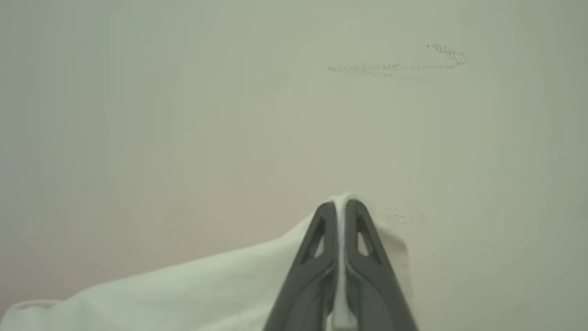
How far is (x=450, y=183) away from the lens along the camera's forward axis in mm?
249

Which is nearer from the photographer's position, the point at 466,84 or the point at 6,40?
the point at 466,84

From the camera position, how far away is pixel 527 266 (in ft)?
0.777

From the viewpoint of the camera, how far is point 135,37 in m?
0.306

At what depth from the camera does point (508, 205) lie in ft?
0.789

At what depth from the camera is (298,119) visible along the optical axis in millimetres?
276

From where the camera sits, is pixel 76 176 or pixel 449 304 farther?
pixel 76 176

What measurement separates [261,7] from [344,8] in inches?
2.47

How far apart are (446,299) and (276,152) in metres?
0.182

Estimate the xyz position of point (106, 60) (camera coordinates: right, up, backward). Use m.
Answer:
(-0.146, 0.082, -0.311)

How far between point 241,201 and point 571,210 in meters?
0.256

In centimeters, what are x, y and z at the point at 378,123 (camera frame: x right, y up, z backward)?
(6.4, 3.2, -26.1)

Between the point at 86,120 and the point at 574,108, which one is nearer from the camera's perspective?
the point at 574,108

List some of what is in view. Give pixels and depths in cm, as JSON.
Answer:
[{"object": "pale wall", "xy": [395, 63], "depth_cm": 25.8}]

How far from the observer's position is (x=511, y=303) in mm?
239

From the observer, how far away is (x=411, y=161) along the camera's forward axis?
255 mm

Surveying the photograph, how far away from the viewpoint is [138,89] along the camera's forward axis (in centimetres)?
30.6

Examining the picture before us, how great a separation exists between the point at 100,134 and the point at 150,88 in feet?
0.187
